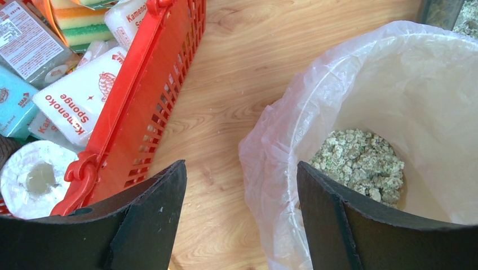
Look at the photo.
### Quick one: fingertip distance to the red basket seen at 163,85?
roughly 20.9cm

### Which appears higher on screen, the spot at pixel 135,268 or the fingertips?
the fingertips

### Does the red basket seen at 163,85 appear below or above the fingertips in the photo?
above

